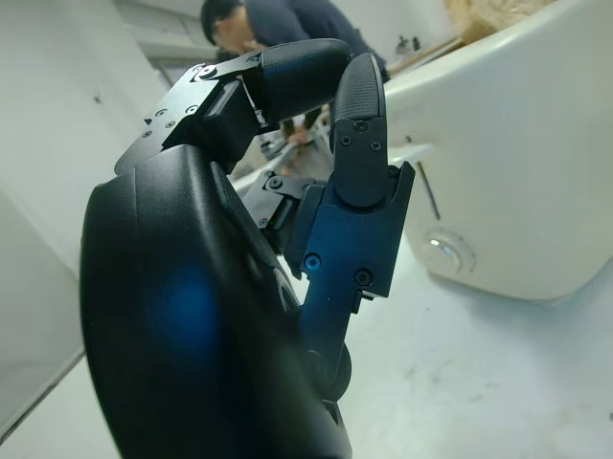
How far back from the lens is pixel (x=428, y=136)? 173 millimeters
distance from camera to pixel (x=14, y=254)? 1307 millimeters
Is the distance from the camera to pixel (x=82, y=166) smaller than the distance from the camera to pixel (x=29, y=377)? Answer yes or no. No
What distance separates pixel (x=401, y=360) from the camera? 212 millimeters
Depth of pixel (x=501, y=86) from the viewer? 139 millimeters
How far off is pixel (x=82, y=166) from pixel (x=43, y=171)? 217 millimeters
